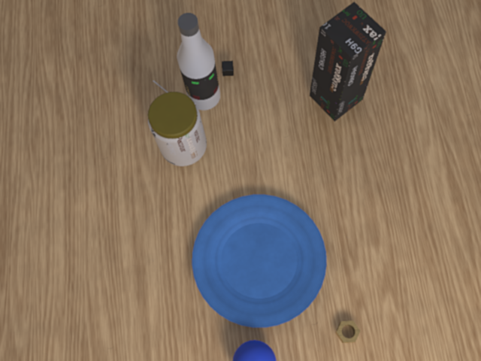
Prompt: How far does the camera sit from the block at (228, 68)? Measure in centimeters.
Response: The block at (228, 68) sits about 103.7 centimetres away.

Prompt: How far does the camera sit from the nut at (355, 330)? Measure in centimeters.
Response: The nut at (355, 330) sits about 87.7 centimetres away.

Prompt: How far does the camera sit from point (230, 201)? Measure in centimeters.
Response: Point (230, 201) sits about 95.6 centimetres away.

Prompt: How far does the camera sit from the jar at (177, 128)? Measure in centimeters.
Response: The jar at (177, 128) sits about 87.9 centimetres away.

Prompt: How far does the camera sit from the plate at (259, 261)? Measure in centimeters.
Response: The plate at (259, 261) sits about 93.2 centimetres away.

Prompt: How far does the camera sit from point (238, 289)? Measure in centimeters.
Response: Point (238, 289) sits about 91.9 centimetres away.

